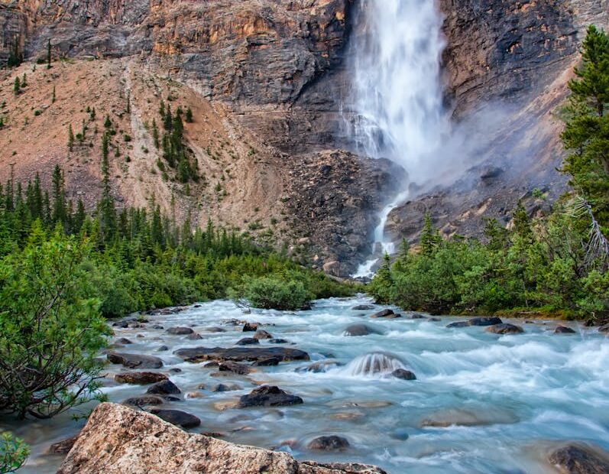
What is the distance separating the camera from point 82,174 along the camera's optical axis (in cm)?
7450

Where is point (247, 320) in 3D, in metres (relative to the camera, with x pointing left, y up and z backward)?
(2.90, -4.23, -24.75)

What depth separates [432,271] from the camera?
25.3 meters

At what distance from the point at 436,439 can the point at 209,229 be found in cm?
5901

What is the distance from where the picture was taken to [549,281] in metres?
18.2

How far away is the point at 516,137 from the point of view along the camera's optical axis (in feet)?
221

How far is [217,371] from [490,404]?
6.18 m

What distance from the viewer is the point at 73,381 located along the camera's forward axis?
23.6 feet

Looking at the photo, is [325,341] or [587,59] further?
[587,59]

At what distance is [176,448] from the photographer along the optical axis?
3.40 metres

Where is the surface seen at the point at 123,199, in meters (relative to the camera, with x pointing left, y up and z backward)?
(26.85, 5.49, -72.56)

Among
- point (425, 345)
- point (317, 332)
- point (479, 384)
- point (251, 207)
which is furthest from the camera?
point (251, 207)

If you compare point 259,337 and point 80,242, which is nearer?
point 80,242

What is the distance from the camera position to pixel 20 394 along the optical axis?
697 cm

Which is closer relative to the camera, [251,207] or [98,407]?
[98,407]

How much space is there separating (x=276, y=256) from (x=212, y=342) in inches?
1699

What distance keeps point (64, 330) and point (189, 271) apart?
38.2 m

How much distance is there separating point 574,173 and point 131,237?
143 feet

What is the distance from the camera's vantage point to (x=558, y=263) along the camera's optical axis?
57.8 ft

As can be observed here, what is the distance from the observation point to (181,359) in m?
13.4

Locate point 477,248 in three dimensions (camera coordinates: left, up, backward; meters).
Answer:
(-10.52, -0.67, -29.69)

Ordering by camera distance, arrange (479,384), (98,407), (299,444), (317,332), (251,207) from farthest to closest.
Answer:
(251,207)
(317,332)
(479,384)
(299,444)
(98,407)

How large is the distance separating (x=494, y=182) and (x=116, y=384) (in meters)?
59.7
